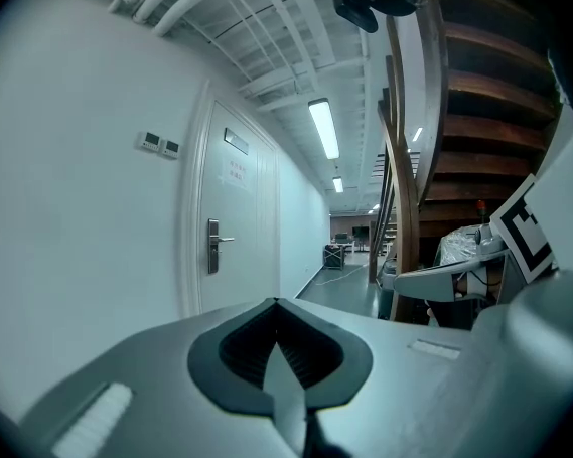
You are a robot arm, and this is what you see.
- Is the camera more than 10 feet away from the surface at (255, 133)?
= no
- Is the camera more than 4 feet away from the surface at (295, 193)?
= yes
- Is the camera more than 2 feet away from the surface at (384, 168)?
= yes
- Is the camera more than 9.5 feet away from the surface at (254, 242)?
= no
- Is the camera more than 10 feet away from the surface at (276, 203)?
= no
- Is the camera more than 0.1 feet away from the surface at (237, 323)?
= yes
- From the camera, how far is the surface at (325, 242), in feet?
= 14.7
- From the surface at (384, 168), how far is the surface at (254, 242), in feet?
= 5.7
